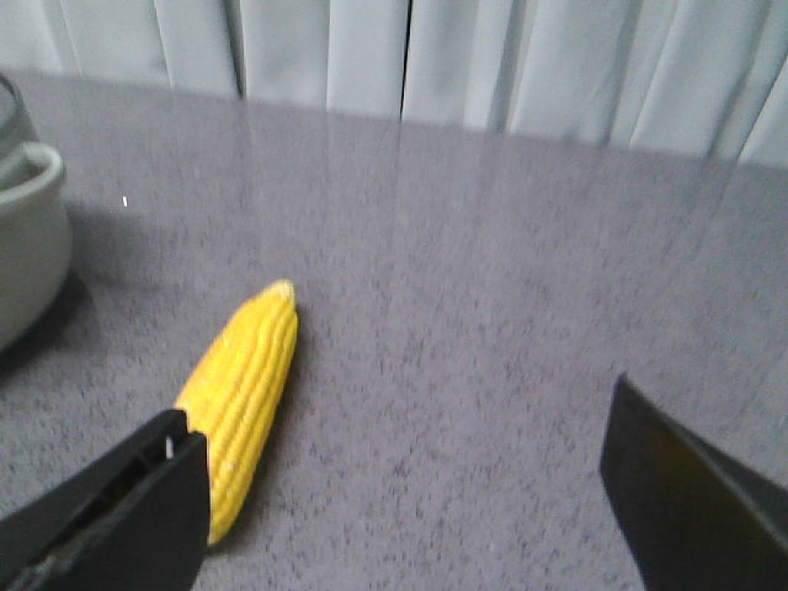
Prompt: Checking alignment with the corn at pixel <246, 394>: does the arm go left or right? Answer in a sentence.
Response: I'd say left.

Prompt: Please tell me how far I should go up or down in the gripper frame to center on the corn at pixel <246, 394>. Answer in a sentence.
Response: Go 9.4 centimeters down.

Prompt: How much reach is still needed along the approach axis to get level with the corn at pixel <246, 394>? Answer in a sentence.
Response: I'd say 17.4 centimeters.

